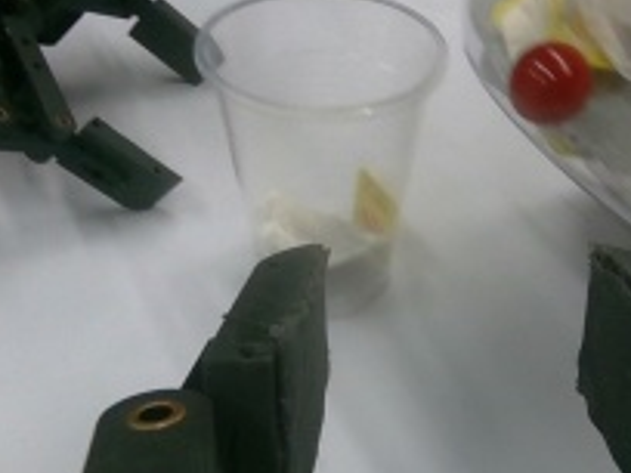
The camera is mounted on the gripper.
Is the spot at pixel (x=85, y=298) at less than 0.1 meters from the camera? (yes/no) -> no
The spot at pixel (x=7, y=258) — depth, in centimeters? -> about 26.4 centimeters
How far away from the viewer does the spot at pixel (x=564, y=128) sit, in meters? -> about 0.143 meters
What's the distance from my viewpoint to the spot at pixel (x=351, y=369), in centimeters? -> about 22.5 centimeters
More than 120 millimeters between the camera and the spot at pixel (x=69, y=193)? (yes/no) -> yes
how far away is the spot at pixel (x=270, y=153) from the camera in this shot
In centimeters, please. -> about 18.4 centimeters
